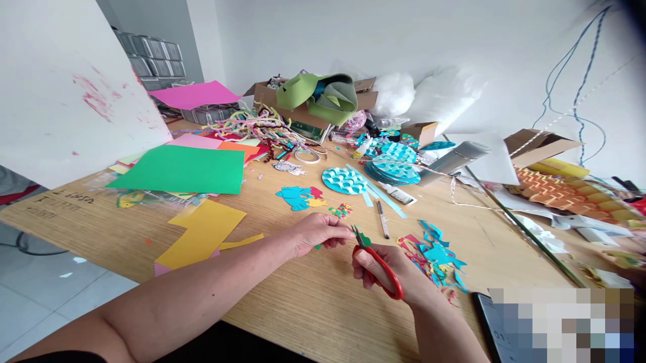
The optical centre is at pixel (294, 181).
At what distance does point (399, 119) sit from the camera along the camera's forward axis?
0.811 metres

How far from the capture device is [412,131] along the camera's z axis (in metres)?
0.685

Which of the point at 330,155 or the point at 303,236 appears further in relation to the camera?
the point at 330,155

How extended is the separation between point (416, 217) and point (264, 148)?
0.509m

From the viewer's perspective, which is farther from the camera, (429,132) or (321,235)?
(429,132)

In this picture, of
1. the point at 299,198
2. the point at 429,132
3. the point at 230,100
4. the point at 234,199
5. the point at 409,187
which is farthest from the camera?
the point at 429,132

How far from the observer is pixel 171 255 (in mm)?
252

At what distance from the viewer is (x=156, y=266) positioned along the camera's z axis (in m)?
0.237

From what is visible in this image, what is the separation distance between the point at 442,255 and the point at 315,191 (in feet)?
1.070

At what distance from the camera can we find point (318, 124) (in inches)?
22.48

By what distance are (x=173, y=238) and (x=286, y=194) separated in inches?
9.50

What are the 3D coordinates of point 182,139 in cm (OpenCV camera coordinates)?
(-33.7, -16.6, 47.4)

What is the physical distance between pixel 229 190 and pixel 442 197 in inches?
26.03

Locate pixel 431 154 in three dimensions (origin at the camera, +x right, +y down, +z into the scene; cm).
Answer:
(60.2, -15.7, 69.7)

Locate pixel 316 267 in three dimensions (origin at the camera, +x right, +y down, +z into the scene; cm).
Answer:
(3.8, 20.1, 27.6)

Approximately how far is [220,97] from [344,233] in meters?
0.742

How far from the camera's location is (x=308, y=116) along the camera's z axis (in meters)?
0.567

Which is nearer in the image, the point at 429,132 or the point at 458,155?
the point at 458,155

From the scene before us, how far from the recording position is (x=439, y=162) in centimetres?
48.7

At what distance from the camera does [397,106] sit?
2.438 ft

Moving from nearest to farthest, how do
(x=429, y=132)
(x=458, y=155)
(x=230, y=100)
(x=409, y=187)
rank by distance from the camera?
(x=458, y=155), (x=409, y=187), (x=230, y=100), (x=429, y=132)

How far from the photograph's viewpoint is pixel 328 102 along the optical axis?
1.429 feet

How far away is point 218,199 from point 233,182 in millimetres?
61
